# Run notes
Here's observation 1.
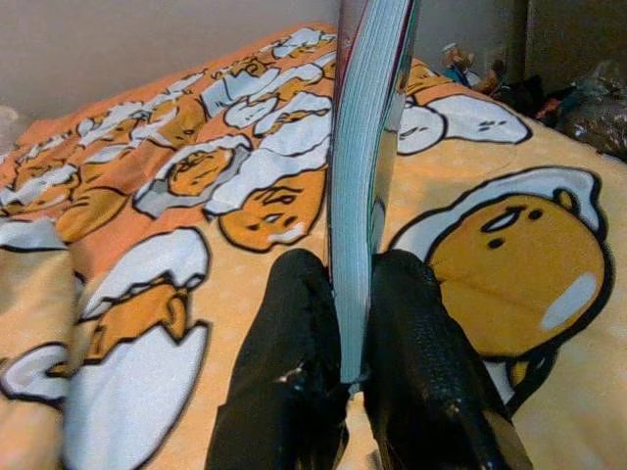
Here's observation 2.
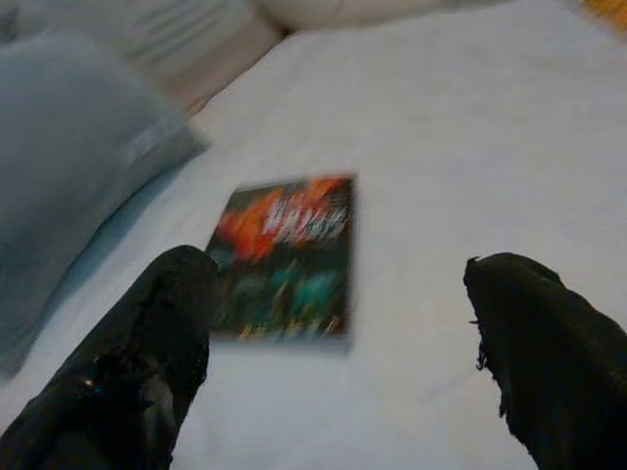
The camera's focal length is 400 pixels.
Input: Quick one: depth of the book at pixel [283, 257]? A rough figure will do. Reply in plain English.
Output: The z-distance from the camera to the book at pixel [283, 257] is 36 centimeters.
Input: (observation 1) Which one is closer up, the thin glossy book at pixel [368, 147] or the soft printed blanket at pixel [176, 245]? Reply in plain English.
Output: Looking at the thin glossy book at pixel [368, 147] and the soft printed blanket at pixel [176, 245], what sits nearer the lens is the thin glossy book.
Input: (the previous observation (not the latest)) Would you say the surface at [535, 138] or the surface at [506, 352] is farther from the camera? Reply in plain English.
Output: Of the surface at [535, 138] and the surface at [506, 352], the one farther from the camera is the surface at [535, 138].
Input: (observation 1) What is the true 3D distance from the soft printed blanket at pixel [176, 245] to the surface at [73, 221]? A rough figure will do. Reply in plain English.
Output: The Euclidean distance from the soft printed blanket at pixel [176, 245] to the surface at [73, 221] measures 21 centimeters.
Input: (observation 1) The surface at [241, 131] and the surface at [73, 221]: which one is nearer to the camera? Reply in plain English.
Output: Comparing the surface at [241, 131] with the surface at [73, 221], the nearer to the camera is the surface at [73, 221].
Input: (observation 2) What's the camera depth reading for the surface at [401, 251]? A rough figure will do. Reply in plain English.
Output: The distance between the lens and the surface at [401, 251] is 36 centimeters.
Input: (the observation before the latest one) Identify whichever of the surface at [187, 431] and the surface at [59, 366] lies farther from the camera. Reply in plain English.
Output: Of the surface at [187, 431] and the surface at [59, 366], the more distant from the viewpoint is the surface at [59, 366].
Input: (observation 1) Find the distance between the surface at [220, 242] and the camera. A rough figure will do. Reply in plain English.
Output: Measured from the camera, the surface at [220, 242] is 42 centimeters away.
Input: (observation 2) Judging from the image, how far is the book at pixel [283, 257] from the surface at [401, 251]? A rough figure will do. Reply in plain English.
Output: From the book at pixel [283, 257] to the surface at [401, 251] it is 11 centimeters.
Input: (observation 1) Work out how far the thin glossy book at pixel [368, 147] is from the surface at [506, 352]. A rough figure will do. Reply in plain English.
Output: The straight-line distance between the thin glossy book at pixel [368, 147] and the surface at [506, 352] is 22 centimeters.
